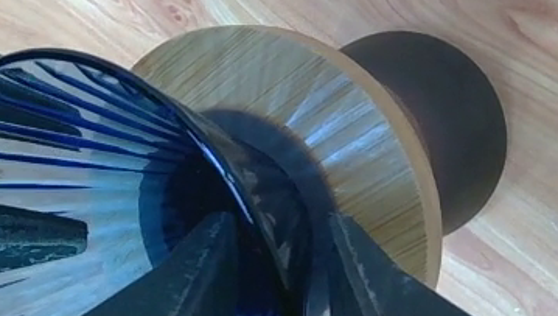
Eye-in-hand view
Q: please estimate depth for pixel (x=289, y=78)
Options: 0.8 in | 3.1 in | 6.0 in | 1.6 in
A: 6.0 in
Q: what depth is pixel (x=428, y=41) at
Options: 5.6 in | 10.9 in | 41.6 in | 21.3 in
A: 10.9 in
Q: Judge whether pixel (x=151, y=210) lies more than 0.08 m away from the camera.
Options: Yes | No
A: Yes
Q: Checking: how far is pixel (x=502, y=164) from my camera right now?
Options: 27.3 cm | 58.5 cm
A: 27.3 cm
